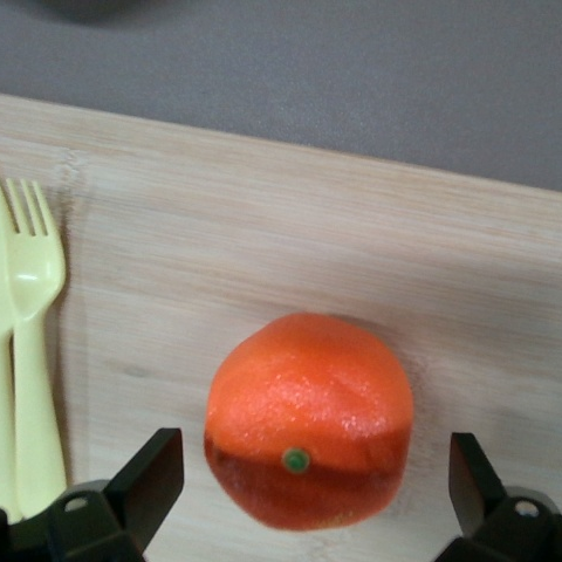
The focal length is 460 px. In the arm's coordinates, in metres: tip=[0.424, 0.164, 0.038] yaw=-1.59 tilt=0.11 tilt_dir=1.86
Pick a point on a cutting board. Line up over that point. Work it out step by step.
Cutting board: at (541, 313)
Going straight down, the gripper lands at: (317, 457)
Error right in the image ~ 0.085 m
Error up in the image ~ 0.048 m
Image right, in the arm's axes = (cos(yaw), sin(yaw)) = (cos(-1.59), sin(-1.59)) = (-0.019, -1.000)
Image up, in the arm's axes = (-sin(yaw), cos(yaw)) = (1.000, -0.019)
Move = error right * image right + error up * image up = 0.085 * (-0.019, -1.000) + 0.048 * (1.000, -0.019) = (0.046, -0.086) m
Target = tip + move = (0.424, 0.164) + (0.046, -0.086) = (0.470, 0.078) m
Length of the move = sqrt(0.046**2 + (-0.086)**2) = 0.098 m
Lined up before the move (within 0.02 m)? 0.098 >= 0.02, so no
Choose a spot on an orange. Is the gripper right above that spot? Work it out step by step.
Orange: at (309, 427)
Going straight down, the gripper lands at: (317, 457)
Error right in the image ~ 0.003 m
Error up in the image ~ 0.022 m
Image right, in the arm's axes = (cos(yaw), sin(yaw)) = (cos(-1.59), sin(-1.59)) = (-0.019, -1.000)
Image up, in the arm's axes = (-sin(yaw), cos(yaw)) = (1.000, -0.019)
Move = error right * image right + error up * image up = 0.003 * (-0.019, -1.000) + 0.022 * (1.000, -0.019) = (0.022, -0.003) m
Target = tip + move = (0.424, 0.164) + (0.022, -0.003) = (0.446, 0.161) m
Length of the move = sqrt(0.022**2 + (-0.003)**2) = 0.022 m
Lined up (within 0.02 m)? 0.022 >= 0.02, so no
